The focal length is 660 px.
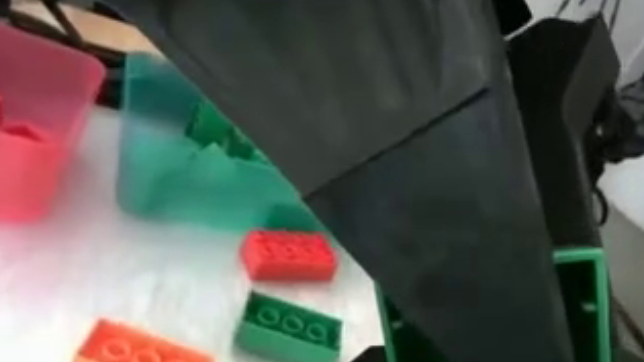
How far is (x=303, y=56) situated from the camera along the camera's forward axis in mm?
90

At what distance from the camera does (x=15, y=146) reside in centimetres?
40.1

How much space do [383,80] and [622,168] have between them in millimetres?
3115

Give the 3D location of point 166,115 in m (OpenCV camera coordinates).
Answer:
(-0.119, -0.049, 0.550)

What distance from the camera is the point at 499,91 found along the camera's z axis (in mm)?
83

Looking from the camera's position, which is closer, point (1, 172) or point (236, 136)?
point (1, 172)

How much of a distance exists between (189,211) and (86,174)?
0.258 ft

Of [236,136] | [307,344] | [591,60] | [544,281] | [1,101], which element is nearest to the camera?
[544,281]

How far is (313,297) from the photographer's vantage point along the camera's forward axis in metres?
0.481

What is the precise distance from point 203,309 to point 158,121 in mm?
182

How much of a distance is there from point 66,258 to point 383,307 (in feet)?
1.231

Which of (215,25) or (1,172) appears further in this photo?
(1,172)

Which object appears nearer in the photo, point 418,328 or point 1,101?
point 418,328

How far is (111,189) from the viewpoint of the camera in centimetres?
50.1

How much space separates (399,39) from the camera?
84 mm

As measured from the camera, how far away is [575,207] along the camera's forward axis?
0.110 metres

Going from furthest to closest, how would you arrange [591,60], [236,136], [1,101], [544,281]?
[236,136] > [1,101] > [591,60] > [544,281]

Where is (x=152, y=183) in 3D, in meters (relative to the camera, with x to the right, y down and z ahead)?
(-0.112, 0.003, 0.468)

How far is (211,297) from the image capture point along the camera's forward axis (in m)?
0.444

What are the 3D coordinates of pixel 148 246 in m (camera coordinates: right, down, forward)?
(-0.115, 0.045, 0.463)

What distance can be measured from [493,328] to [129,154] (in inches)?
16.02

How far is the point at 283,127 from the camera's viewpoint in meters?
0.092
